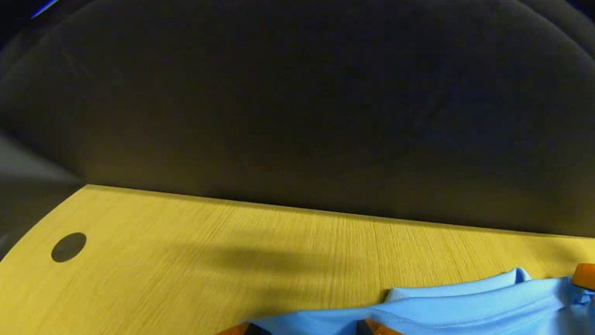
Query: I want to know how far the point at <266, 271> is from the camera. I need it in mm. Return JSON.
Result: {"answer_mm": 189}
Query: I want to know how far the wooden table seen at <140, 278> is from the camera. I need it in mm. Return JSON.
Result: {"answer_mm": 168}
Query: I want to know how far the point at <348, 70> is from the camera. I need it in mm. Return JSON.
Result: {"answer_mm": 158}
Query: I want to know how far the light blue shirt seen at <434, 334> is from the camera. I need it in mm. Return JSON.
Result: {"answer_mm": 114}
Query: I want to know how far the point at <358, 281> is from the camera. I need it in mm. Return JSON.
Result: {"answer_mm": 179}
